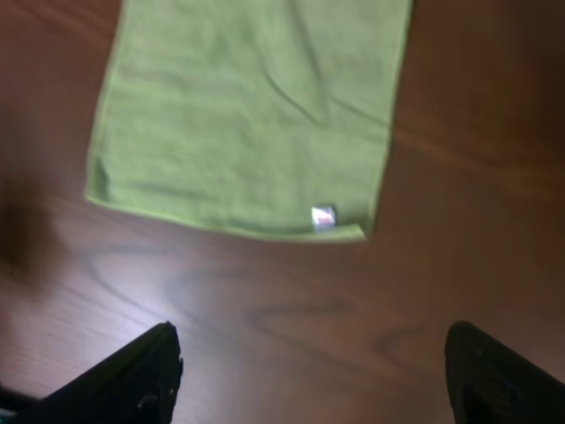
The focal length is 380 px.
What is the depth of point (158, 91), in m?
0.400
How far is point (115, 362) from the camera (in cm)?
7.1
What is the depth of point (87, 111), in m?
0.398
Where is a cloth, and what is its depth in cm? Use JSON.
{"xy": [241, 137], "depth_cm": 40.6}
